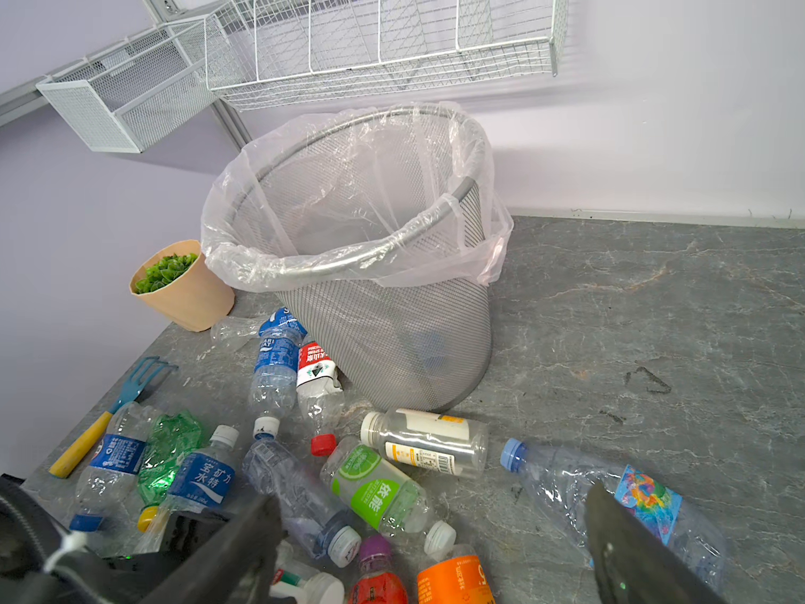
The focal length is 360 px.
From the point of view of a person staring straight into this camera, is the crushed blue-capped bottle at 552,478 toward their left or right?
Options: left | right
left
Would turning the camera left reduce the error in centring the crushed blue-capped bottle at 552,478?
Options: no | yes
no
